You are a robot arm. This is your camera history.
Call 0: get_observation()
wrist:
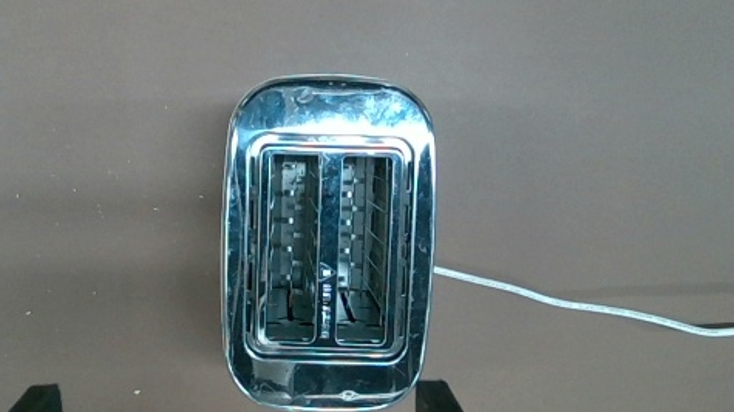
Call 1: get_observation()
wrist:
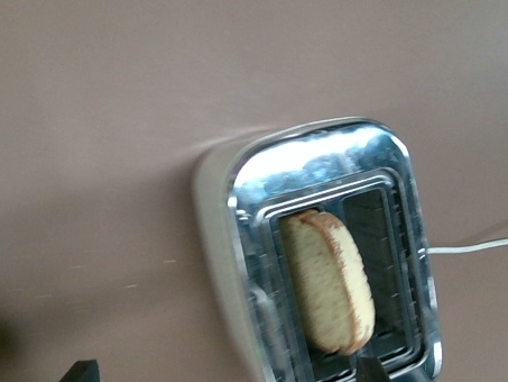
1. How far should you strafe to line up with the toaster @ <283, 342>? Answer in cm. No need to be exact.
right 3
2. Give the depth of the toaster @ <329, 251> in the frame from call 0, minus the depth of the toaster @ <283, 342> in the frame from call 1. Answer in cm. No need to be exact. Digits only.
11
